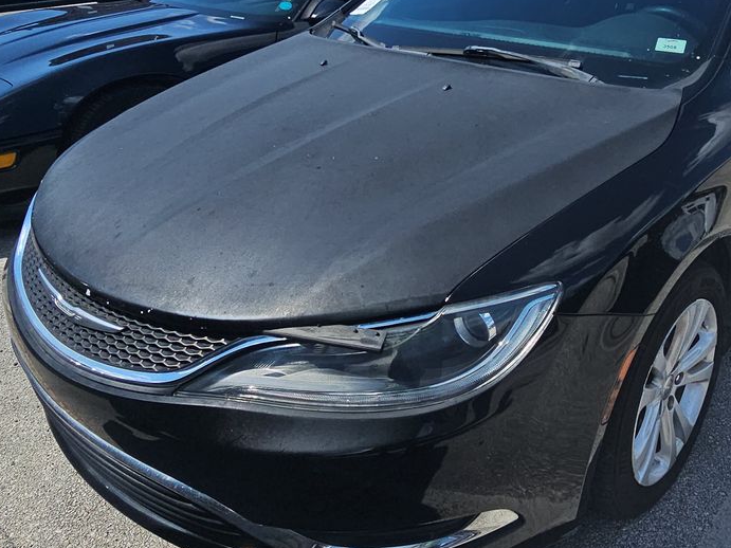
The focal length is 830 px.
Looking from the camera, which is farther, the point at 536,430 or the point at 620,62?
the point at 620,62

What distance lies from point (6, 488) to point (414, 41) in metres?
1.91

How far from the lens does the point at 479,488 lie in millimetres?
1781

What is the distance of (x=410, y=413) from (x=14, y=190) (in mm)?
2936

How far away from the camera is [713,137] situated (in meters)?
2.21

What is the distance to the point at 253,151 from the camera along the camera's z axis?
2300mm

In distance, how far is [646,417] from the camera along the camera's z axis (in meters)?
2.18

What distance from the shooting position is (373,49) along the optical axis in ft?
9.86

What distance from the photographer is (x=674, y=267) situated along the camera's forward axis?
1.99m

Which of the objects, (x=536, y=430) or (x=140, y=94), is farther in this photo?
(x=140, y=94)

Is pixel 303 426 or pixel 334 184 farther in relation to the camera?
pixel 334 184

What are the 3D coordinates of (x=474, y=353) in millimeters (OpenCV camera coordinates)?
(228, 159, 1703)

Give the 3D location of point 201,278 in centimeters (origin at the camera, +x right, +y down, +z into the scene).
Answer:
(-34, 0, 186)

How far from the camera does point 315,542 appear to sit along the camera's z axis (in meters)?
1.80

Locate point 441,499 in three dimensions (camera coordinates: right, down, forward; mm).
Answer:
(165, 457, 1756)

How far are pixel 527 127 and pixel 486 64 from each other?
0.57 m

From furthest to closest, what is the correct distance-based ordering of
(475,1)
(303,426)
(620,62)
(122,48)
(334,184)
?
1. (122,48)
2. (475,1)
3. (620,62)
4. (334,184)
5. (303,426)

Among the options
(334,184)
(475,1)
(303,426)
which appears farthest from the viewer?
(475,1)

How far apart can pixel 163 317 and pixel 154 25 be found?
10.4ft

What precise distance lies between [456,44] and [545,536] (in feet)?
5.53

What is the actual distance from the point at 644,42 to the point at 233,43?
8.43 ft

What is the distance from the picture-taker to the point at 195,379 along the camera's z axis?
5.92 feet

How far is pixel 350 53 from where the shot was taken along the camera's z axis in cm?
300
